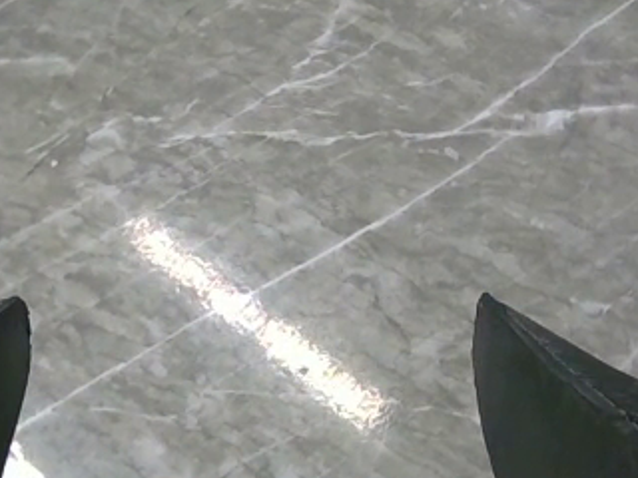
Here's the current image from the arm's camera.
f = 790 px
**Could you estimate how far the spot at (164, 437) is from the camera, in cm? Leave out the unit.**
37.4

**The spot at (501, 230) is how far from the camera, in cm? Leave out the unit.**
39.0

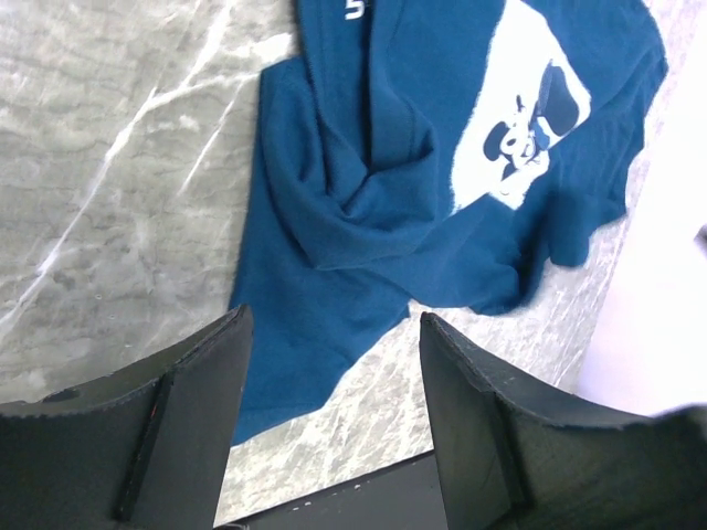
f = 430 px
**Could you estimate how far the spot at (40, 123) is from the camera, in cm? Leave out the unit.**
14.6

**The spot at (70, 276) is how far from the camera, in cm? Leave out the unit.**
16.5

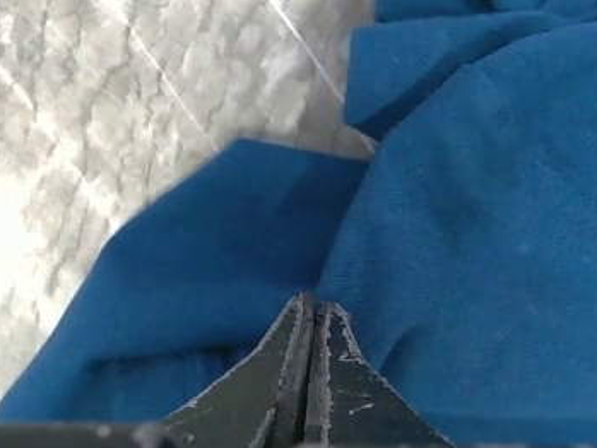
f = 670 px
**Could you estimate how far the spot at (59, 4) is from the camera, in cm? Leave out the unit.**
18.4

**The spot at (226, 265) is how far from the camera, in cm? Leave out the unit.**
17.7

